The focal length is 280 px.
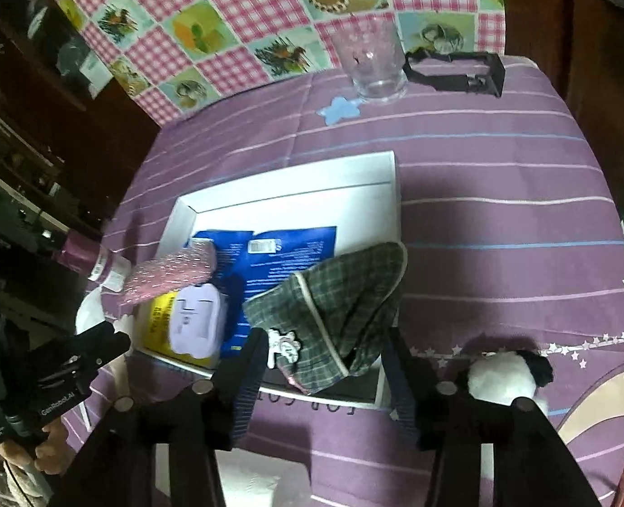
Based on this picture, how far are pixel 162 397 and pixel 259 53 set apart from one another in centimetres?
53.5

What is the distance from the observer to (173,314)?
22.9cm

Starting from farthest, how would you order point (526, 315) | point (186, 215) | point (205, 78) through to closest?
point (205, 78)
point (186, 215)
point (526, 315)

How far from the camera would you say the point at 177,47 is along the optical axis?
0.368 m

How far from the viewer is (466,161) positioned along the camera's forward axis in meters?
0.227

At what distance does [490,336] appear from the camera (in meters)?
0.159

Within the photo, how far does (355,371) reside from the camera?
153mm

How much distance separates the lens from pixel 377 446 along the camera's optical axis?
0.157 m

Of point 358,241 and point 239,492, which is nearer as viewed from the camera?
point 239,492

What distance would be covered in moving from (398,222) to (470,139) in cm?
14.3

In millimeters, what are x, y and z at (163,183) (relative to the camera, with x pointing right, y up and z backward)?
(-284, 134, -465)

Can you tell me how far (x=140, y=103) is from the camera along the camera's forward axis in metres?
0.514

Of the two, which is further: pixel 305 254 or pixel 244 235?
pixel 244 235

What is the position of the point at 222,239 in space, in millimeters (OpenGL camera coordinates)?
(-101, 16, -302)

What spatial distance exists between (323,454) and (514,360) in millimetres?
150

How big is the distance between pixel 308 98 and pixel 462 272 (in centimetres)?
33.9

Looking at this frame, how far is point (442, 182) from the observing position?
22.8 cm

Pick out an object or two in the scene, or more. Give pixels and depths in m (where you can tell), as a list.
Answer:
- glass (374,66)
- white box (290,179): 0.272 m
- green plaid pouch (340,301): 0.149 m
- panda plush (508,374): 0.117 m
- pink glittery cloth (173,274): 0.242 m
- black clip (458,73)
